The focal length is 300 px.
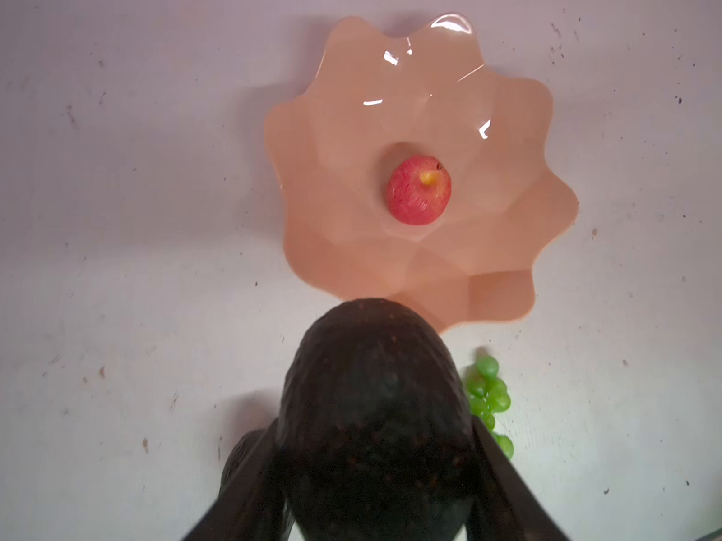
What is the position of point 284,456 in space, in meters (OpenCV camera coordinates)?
(-0.019, 0.044, 0.078)

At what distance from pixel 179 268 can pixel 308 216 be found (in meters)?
0.121

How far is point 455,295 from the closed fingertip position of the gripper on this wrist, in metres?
0.190

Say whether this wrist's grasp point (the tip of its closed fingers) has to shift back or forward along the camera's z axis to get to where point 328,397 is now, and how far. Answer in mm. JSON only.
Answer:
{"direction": "back", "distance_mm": 19}

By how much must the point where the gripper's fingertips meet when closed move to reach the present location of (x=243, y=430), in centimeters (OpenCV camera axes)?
(-9.9, 7.7, 16.4)

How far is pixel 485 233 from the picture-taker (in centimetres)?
29.8

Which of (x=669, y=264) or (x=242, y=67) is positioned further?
(x=669, y=264)

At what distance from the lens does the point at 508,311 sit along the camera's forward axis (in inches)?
9.38

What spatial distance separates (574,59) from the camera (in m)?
0.351

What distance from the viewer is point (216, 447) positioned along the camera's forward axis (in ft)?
0.836

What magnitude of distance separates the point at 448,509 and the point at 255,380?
0.225 meters

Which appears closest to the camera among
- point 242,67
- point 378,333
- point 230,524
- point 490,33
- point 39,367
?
point 230,524

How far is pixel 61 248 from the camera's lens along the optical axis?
251 mm

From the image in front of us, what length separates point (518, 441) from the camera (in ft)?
0.968

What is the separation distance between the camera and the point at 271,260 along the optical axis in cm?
27.5

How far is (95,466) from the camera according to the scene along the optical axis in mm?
241

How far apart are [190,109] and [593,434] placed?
493 mm

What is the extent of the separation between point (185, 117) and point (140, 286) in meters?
0.145

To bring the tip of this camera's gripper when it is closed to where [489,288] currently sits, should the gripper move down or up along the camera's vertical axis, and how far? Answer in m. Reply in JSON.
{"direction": "up", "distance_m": 0.035}

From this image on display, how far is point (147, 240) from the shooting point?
0.857 ft

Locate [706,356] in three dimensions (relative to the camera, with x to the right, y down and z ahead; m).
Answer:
(0.397, 0.092, 0.339)

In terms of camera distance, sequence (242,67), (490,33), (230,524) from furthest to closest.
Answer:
(490,33), (242,67), (230,524)

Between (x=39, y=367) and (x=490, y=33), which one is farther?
(x=490, y=33)

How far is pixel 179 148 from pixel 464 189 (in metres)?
0.270

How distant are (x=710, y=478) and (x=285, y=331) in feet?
1.577

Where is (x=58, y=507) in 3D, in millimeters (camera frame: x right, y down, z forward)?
(-227, 166, 235)

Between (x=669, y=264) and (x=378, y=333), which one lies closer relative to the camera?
(x=378, y=333)
